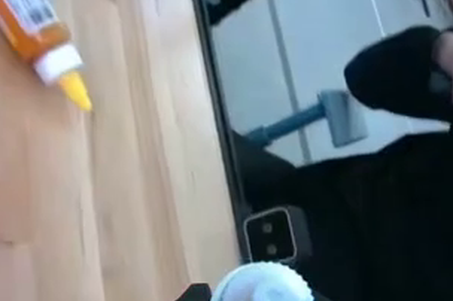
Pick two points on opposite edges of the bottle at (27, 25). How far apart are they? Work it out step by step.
Real span ≈ 3.3 cm
Endpoints: (7, 39), (53, 8)
Apparent span = √((53 - 7)² + (39 - 8)²) = 55 px
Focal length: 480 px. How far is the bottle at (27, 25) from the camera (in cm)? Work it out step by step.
Distance = focal length × real span / apparent span = 480 × 3.3 / 55 = 28.8 cm
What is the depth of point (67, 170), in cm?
30.7
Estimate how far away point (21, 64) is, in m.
0.304
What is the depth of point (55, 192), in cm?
29.5
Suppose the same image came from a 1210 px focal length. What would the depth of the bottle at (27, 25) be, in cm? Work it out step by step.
Distance = focal length × real span / apparent span = 1210 × 3.3 / 55 = 72.6 cm
